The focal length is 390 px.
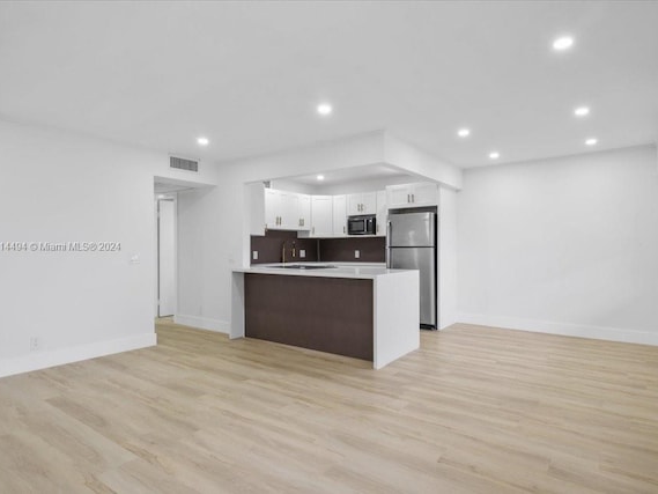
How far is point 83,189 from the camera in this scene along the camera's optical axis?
486cm

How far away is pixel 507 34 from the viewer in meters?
2.46

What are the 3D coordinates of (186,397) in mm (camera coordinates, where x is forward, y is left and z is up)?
(3503, 1253, -1328)

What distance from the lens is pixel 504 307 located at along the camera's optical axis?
6283 mm

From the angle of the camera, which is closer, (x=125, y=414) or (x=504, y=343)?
(x=125, y=414)

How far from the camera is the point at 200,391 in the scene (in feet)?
11.9

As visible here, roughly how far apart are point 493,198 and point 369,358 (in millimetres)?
3610

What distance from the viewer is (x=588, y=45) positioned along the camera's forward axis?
2586 mm

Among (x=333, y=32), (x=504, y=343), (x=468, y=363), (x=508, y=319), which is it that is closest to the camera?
(x=333, y=32)

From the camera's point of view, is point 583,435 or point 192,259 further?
point 192,259

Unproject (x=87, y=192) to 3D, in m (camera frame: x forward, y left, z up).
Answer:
(4.89, 2.94, 0.66)

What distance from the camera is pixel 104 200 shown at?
5.04 metres

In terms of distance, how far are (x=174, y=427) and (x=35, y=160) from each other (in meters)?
3.46

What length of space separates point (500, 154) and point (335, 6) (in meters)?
4.22

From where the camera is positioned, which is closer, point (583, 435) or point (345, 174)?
point (583, 435)

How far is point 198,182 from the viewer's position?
20.0 feet

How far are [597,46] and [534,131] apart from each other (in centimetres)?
200

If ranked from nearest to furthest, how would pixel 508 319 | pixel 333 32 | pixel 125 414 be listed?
pixel 333 32 → pixel 125 414 → pixel 508 319

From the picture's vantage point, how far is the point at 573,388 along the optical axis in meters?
3.55

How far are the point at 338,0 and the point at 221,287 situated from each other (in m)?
4.82

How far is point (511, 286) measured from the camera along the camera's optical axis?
6206mm

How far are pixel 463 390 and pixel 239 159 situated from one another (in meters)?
4.46

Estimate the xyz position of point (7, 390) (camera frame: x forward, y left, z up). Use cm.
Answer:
(376, 299, -134)
